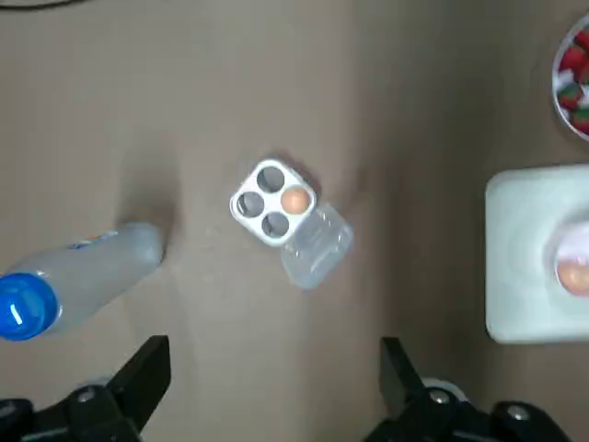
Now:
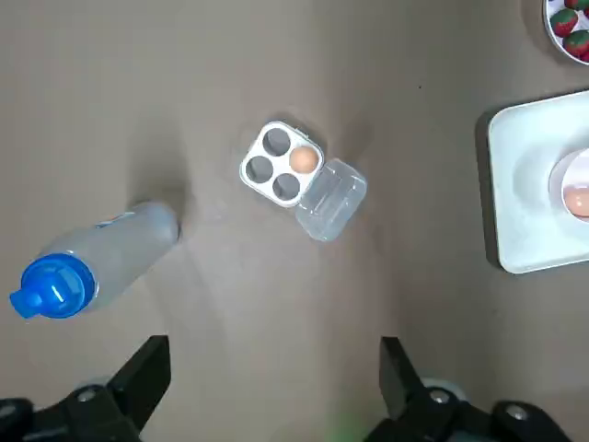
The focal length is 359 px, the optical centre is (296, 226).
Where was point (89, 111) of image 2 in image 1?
[92, 126]
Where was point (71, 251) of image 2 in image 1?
[39, 273]
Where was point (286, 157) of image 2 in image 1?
[278, 195]
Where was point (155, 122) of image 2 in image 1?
[155, 145]
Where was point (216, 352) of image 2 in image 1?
[185, 381]
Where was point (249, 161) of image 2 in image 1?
[241, 195]
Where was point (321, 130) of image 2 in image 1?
[318, 172]
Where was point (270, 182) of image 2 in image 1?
[259, 218]
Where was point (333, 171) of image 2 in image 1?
[323, 216]
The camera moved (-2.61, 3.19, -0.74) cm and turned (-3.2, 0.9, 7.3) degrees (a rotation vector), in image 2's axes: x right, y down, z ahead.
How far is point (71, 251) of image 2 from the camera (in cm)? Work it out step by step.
In image 1: (39, 273)
Lens distortion: small
Without the rotation = (39, 273) rotated by (3.2, -0.9, -7.3) degrees = (39, 286)
Disparity in y = 286 − 251 = 35 px
Pixels from centre = 286 − 226 = 60 px
Depth = (focal length × move down − pixels from centre × move ahead) / disparity = (359 × 3.19 − 60 × (-0.74)) / 35 = (1145.21 − (-44.4)) / 35 = 1189.61 / 35 = 34.0 cm
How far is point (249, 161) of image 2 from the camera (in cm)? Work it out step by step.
In image 1: (241, 195)
Lens distortion: small
Without the rotation = (241, 195) rotated by (3.2, -0.9, -7.3) degrees = (230, 182)
Disparity in y = 182 − 161 = 21 px
Pixels from centre = 182 − 226 = -44 px
Depth = (focal length × move down − pixels from centre × move ahead) / disparity = (359 × 3.19 − (-44) × (-0.74)) / 21 = (1145.21 − 32.56) / 21 = 1112.65 / 21 = 53.0 cm
